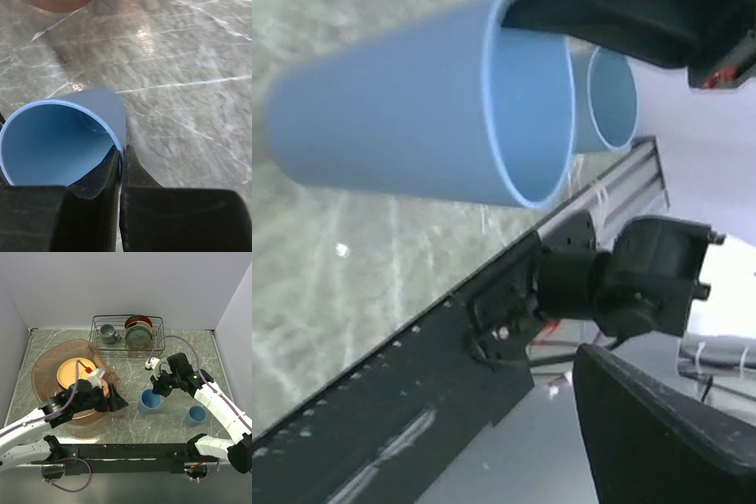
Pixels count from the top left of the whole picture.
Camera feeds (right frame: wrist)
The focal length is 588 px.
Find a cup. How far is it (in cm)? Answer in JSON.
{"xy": [399, 115], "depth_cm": 22.6}
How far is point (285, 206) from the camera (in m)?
0.35
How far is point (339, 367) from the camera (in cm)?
38.7
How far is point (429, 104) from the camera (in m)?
0.21
